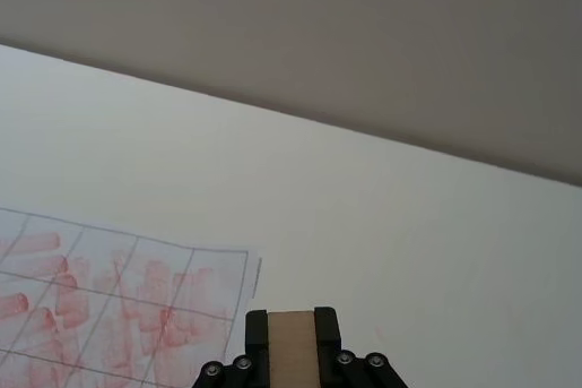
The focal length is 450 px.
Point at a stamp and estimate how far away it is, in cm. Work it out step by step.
Position in the image: (293, 361)
Opposite edges: (269, 363), (318, 361)
Apparent size = √((318 − 269)² + (363 − 361)²) = 49 px
Real size ≈ 1.6 cm
Distance = focal length × real size ÷ apparent size = 450 × 1.6 ÷ 49 = 14.7 cm
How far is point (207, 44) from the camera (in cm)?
31.7
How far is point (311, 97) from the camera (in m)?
0.325
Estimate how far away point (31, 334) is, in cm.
21.3
